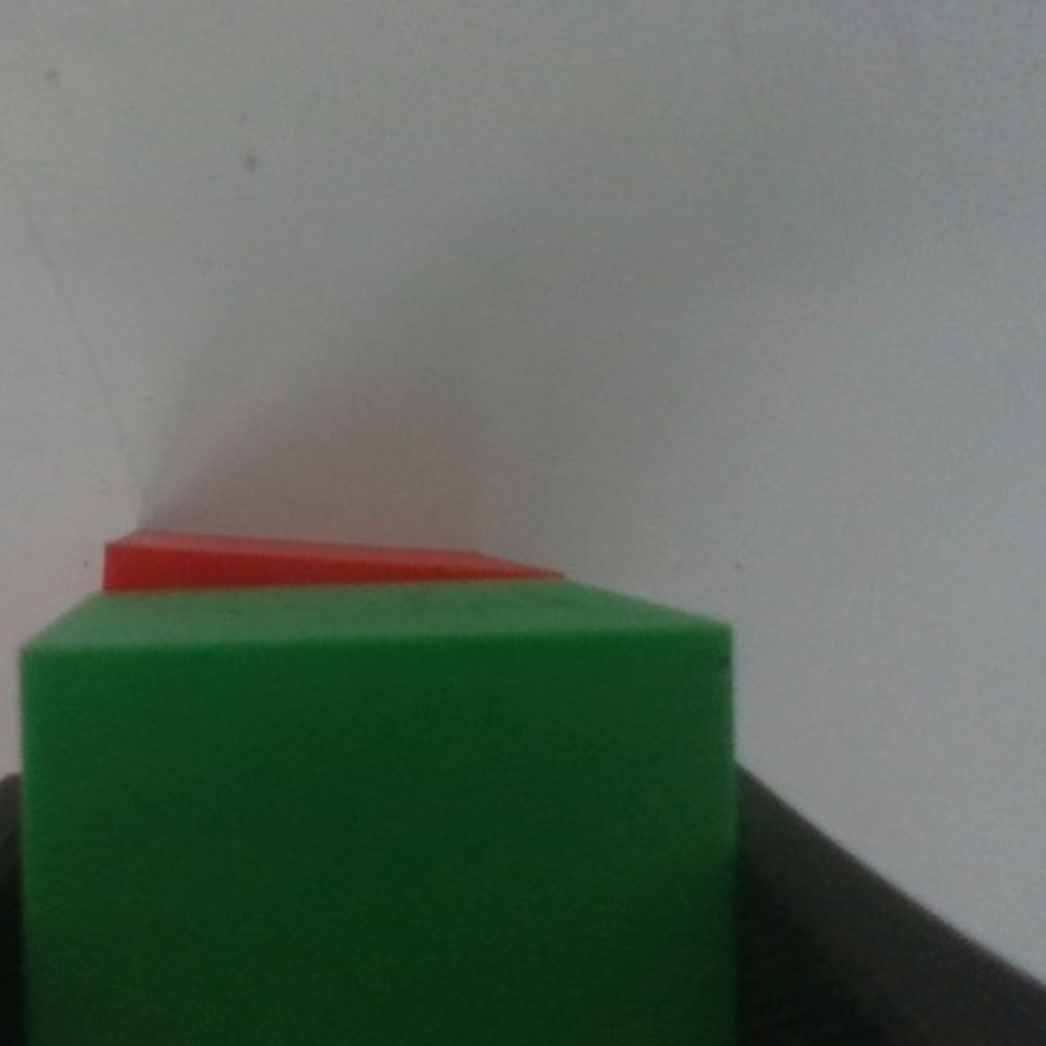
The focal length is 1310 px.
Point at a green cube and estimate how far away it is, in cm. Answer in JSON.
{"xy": [382, 783], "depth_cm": 9.5}
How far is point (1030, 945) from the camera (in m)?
0.197
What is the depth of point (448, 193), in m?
0.188
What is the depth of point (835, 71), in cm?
19.1
